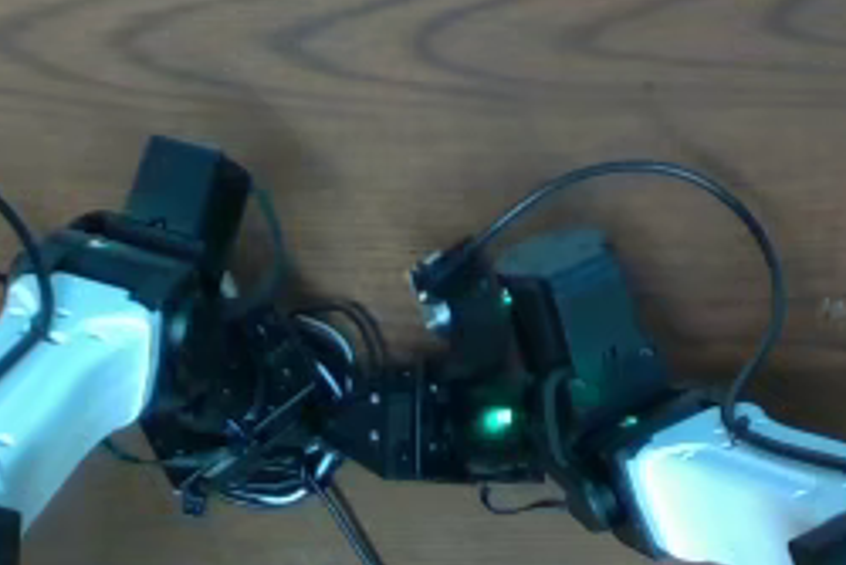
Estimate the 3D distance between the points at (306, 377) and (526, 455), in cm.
12.3
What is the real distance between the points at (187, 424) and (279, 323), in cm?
8.4
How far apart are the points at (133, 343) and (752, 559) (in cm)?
26.7
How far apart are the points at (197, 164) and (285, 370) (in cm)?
13.4
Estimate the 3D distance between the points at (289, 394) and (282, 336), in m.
0.034
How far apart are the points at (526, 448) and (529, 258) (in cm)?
10.2
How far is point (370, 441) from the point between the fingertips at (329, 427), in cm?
2.6
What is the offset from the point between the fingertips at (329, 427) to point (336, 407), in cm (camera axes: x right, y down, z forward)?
0.3, -1.1, -2.8
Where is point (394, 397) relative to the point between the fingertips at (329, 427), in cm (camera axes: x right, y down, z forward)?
3.4, -1.5, -7.4
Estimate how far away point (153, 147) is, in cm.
74.3
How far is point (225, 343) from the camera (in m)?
0.792
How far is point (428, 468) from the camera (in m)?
0.830
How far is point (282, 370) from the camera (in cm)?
82.8
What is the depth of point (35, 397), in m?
0.568
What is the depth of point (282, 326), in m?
0.835
